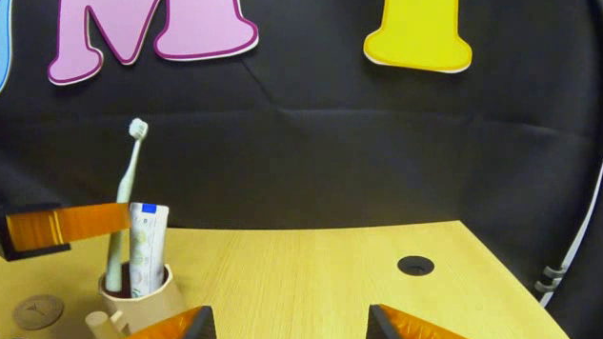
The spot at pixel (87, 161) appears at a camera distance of 478 mm.
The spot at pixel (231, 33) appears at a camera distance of 379 mm.
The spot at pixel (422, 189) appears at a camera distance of 511 mm.
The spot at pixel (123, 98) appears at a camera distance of 417 mm.
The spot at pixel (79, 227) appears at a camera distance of 201 mm.
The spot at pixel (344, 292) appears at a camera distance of 364 mm.
